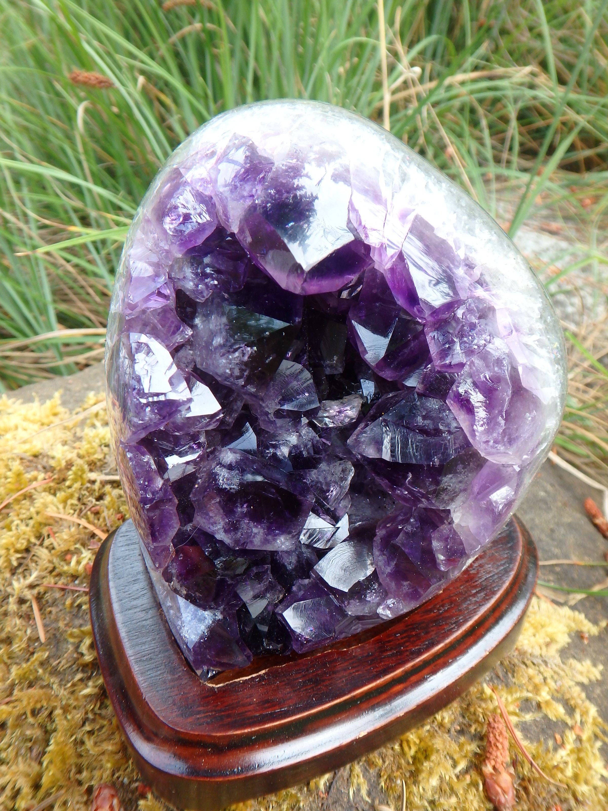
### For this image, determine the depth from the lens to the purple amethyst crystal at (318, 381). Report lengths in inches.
Roughly 6.4 in.

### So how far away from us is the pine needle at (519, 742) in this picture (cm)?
Roughly 20.1 cm.

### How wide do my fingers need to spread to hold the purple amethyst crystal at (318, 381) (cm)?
Roughly 10.8 cm.

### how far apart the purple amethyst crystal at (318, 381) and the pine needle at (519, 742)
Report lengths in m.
Roughly 0.113 m.

